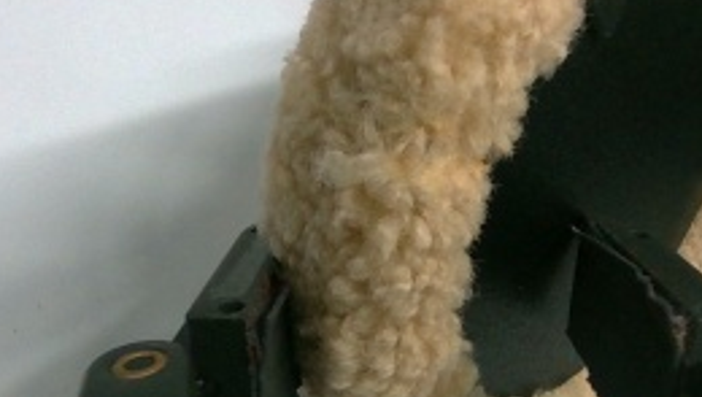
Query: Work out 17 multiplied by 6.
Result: 17 multiplied by 6 is 102.
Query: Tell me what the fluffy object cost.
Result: Can't tell its price from a photo.
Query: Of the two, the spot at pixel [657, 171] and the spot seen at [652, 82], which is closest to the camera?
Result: spot seen at [652, 82]
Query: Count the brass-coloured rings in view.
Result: There is one brass-coloured ring.
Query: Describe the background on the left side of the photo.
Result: A plain, pale surface with a shadow.
